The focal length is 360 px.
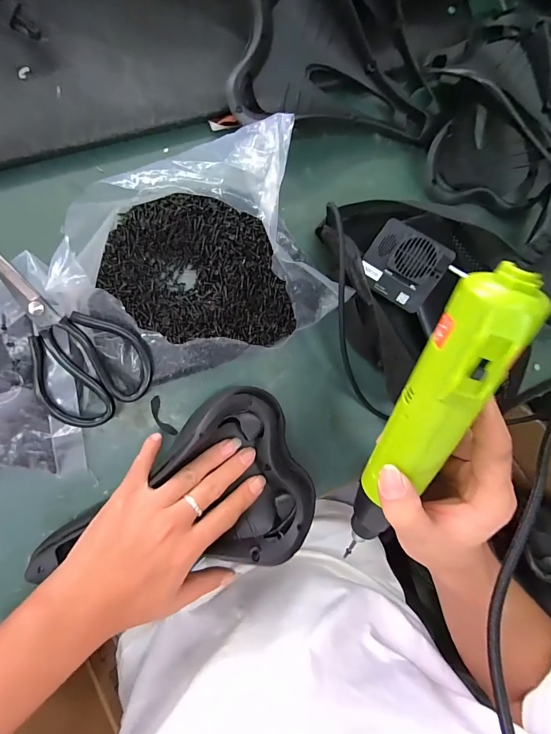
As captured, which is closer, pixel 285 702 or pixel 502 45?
pixel 285 702

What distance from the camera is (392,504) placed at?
0.794 ft

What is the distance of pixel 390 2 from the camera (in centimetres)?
35.0

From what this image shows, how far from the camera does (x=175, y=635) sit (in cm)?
39.1

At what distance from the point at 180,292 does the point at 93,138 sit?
17.3 centimetres

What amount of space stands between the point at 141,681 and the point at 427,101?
2.306 ft

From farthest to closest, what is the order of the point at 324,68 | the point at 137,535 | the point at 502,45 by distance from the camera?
the point at 502,45, the point at 324,68, the point at 137,535

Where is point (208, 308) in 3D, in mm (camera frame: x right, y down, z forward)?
(-70, -60, 366)

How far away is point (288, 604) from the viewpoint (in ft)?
1.238

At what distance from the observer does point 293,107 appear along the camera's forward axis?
1.227 ft

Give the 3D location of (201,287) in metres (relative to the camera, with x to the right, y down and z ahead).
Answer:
(-0.079, -0.085, 0.377)

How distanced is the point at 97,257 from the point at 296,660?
40.6 centimetres

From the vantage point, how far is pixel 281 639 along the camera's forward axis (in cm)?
34.3

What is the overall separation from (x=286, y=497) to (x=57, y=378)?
0.248 meters

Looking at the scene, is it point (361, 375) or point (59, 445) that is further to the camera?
point (361, 375)

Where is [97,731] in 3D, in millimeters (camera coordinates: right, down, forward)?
(-222, 451, 457)

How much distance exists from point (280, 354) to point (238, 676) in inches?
11.65

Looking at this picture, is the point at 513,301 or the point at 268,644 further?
the point at 268,644

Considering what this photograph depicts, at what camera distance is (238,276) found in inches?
14.42

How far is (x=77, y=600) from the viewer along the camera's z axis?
273 mm

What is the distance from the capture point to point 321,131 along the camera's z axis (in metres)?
0.409

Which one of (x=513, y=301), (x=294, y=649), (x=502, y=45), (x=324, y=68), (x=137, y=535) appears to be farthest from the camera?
(x=502, y=45)

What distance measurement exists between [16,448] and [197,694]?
268 millimetres
